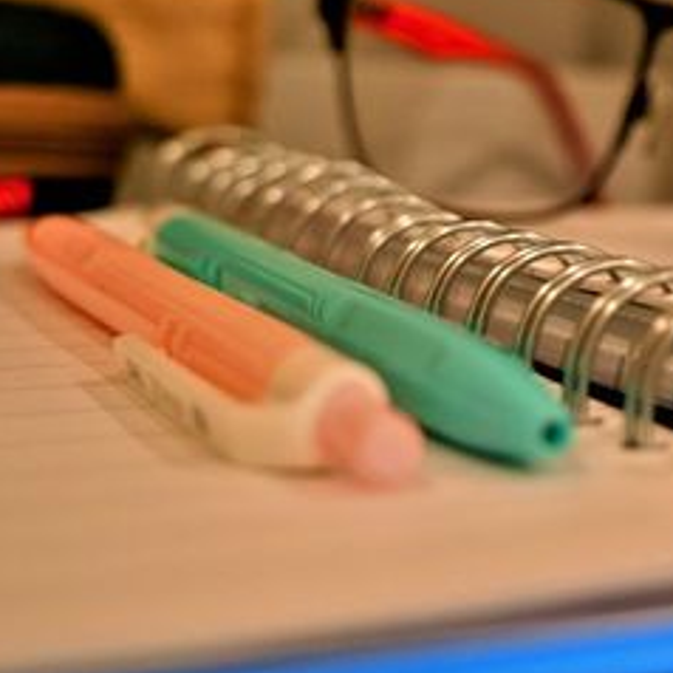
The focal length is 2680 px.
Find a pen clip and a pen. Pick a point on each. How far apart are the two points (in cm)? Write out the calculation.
Pen clip: at (221, 411), depth: about 33.8 cm
Pen: at (383, 340), depth: about 35.2 cm
Offset in the image plane: about 2.1 cm
Depth offset = 35.2 - 33.8 = 1.4 cm
Straight-line distance = sqrt(offset in the image plane^2 + depth offset^2) = sqrt(2.1^2 + 1.4^2) = 2.5 cm
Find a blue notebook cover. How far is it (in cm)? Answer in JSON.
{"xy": [575, 651], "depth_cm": 29.3}
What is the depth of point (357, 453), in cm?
32.3
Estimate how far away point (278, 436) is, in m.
0.328
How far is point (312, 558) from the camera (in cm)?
29.8
